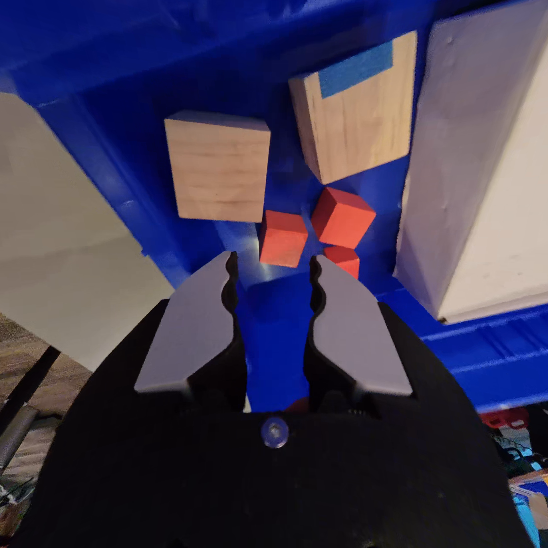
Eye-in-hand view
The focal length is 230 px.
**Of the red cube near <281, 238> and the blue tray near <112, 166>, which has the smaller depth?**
blue tray

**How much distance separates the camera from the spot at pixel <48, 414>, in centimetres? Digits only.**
182.8

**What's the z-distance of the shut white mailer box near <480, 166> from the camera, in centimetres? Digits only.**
9.8

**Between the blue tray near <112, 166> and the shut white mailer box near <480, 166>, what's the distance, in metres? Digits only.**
0.147

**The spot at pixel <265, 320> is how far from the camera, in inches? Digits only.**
8.5

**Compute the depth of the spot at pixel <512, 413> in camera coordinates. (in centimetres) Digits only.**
217.6

